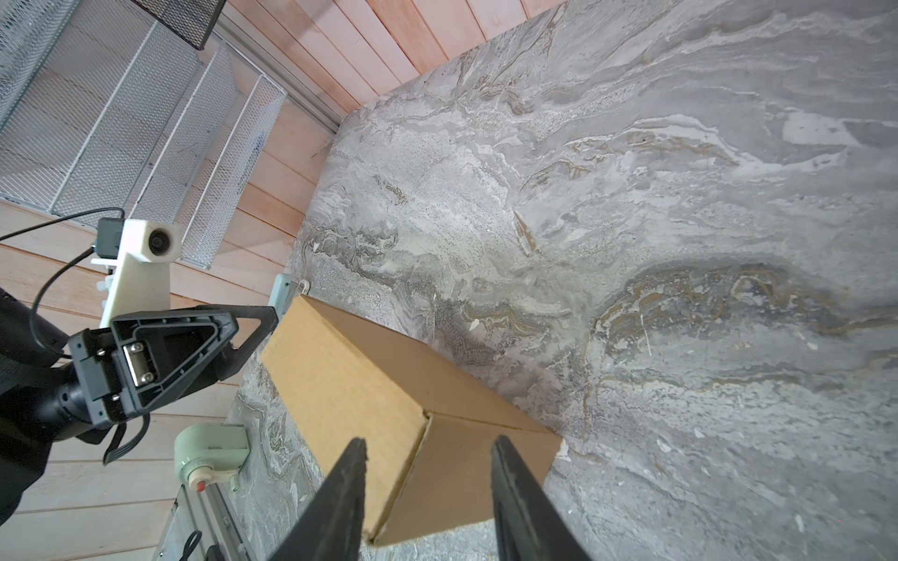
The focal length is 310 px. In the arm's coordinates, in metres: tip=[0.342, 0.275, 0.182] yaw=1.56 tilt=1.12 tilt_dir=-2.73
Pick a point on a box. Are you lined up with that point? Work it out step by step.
Box: at (350, 378)
Going straight down, the gripper lands at: (594, 459)
Gap right in the image ≈ -0.063 m
Gap up in the image ≈ 0.031 m
Image right, in the arm's axes = (cos(yaw), sin(yaw)) = (cos(1.56), sin(1.56)) = (0.011, 1.000)
Image up, in the arm's axes = (-sin(yaw), cos(yaw)) = (-1.000, 0.011)
Move = gap right × image right + gap up × image up = -0.063 × (0.011, 1.000) + 0.031 × (-1.000, 0.011) = (-0.032, -0.063) m
New position = tip + move = (0.342, 0.275) + (-0.032, -0.063) = (0.310, 0.212) m
Distance to move = √((-0.032)² + (-0.063)²) = 0.071 m
Lined up (within 0.02 m)? 0.071 ≥ 0.02, so no
